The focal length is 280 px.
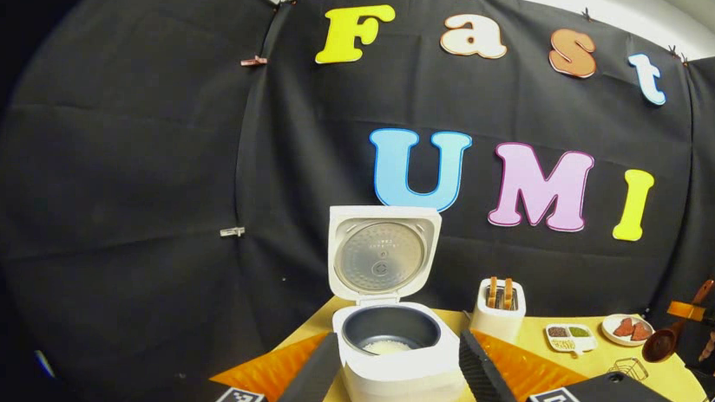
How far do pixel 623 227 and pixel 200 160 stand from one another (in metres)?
1.531

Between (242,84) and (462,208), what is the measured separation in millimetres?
972

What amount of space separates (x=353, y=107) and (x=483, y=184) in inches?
20.88

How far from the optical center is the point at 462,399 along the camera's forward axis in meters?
0.382

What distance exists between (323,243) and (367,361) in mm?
657

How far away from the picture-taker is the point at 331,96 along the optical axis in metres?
0.937

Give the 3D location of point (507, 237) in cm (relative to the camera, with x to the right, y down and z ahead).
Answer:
(48.9, 13.7, 81.0)

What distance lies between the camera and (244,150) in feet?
3.276

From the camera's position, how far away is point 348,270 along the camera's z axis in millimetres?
587

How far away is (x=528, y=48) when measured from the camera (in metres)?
0.711

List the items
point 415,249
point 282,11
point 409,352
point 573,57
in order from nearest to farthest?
point 409,352 < point 415,249 < point 573,57 < point 282,11

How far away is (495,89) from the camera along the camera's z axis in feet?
2.551

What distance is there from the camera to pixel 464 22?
773 millimetres

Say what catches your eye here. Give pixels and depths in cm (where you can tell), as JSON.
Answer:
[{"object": "wooden spoon", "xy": [669, 333]}, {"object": "small divided dish", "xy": [569, 336], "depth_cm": 54.0}, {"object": "white holder", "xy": [497, 314], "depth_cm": 53.5}, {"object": "rice cooker", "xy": [400, 361], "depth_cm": 36.4}, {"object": "plate", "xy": [626, 329]}]

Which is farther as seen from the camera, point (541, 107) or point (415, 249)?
point (541, 107)

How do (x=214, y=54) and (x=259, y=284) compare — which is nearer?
(x=214, y=54)

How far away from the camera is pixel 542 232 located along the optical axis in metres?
0.768

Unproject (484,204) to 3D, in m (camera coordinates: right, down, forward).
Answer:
(0.408, 0.009, 0.827)
